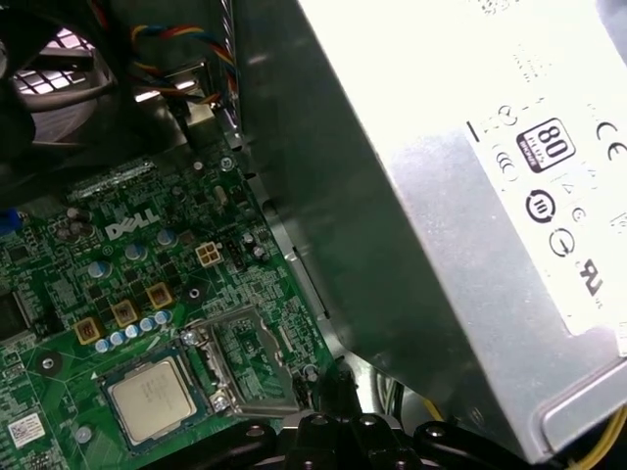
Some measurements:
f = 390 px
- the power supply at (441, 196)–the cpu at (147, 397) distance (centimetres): 17.4
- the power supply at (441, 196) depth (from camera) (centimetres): 7.3
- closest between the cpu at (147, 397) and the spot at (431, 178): spot at (431, 178)
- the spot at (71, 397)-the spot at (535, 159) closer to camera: spot at (535, 159)
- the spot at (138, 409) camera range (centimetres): 18.3
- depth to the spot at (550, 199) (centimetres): 7.7
